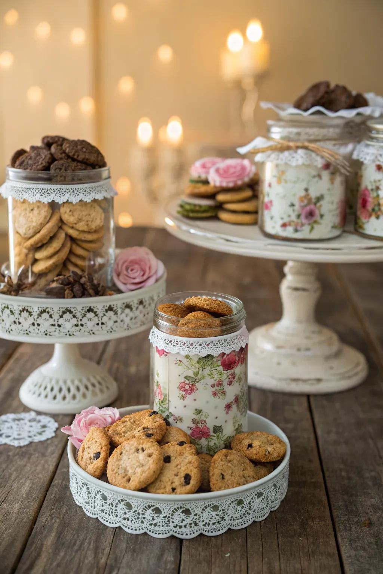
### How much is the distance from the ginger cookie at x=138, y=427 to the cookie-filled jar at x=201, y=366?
My estimate is 3.2 inches.

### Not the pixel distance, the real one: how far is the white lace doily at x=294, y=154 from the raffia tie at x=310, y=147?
0.7 inches or so.

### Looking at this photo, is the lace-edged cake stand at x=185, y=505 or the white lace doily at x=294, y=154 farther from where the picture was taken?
The white lace doily, by depth.

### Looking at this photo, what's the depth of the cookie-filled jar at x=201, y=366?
Somewhere near 34.1 inches.

